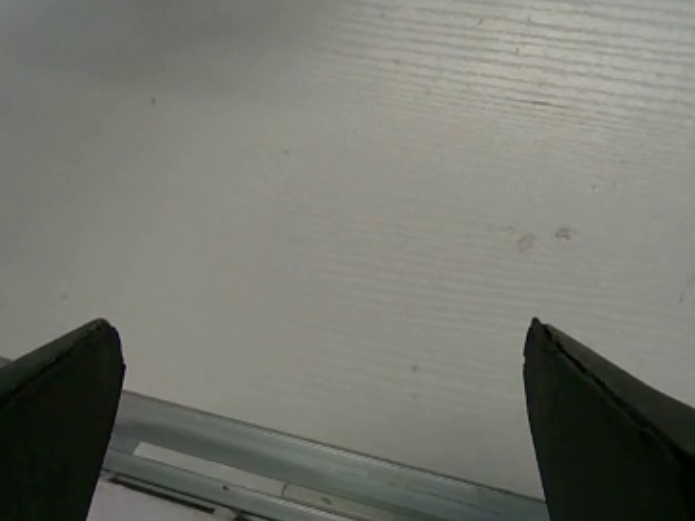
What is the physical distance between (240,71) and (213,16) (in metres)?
0.029

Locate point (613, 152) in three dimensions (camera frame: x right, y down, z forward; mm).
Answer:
(102, -42, 287)

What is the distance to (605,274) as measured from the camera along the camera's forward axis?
28.9 cm

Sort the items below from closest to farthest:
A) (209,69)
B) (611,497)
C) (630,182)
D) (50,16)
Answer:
1. (611,497)
2. (630,182)
3. (209,69)
4. (50,16)

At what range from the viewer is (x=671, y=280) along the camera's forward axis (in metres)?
0.282

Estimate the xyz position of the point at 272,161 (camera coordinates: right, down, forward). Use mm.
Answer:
(-32, -43, 325)

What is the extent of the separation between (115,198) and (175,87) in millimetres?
58

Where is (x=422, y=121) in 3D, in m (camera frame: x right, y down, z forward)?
(0.031, -0.057, 0.307)

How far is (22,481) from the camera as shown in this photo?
10.6 centimetres

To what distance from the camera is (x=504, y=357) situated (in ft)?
0.984

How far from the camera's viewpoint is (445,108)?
0.304 meters

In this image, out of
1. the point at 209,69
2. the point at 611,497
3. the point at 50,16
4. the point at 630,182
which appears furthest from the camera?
the point at 50,16

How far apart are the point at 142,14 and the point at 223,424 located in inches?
7.44

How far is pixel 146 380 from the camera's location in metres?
0.344

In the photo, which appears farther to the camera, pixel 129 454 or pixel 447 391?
pixel 129 454

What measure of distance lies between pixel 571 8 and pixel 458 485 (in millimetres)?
196

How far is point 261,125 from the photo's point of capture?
1.070 ft

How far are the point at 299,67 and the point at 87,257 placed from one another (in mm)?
133

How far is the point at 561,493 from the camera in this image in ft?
0.404

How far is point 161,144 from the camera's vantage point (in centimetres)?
33.9

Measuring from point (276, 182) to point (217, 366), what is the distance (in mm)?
86

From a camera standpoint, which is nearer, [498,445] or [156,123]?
[498,445]

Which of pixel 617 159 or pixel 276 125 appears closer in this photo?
pixel 617 159
